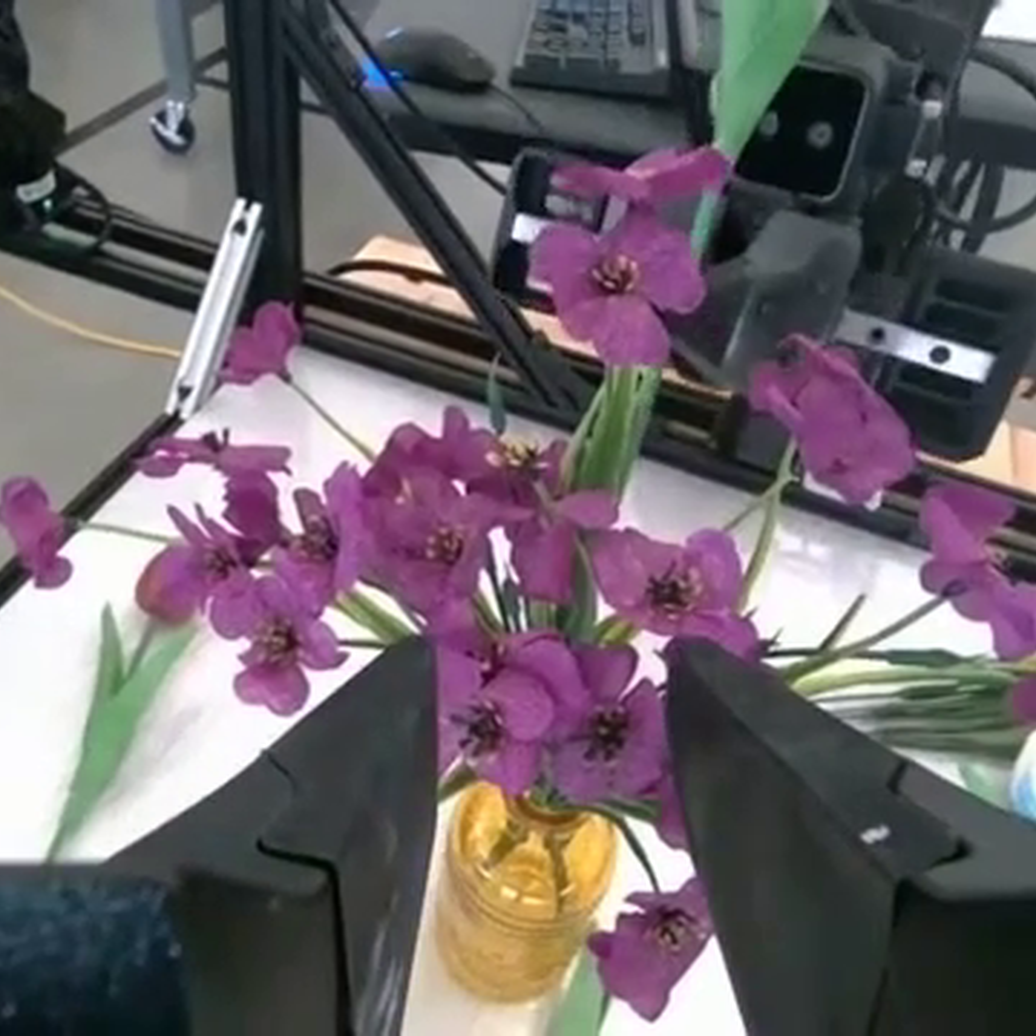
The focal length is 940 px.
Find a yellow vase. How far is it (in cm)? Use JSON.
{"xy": [528, 859], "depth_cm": 33.4}
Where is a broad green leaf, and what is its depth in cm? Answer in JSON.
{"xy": [125, 700], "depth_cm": 45.7}
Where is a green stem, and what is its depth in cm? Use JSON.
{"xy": [317, 404], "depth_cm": 65.2}
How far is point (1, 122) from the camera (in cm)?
67.4
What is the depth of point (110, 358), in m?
1.941
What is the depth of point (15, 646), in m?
0.487
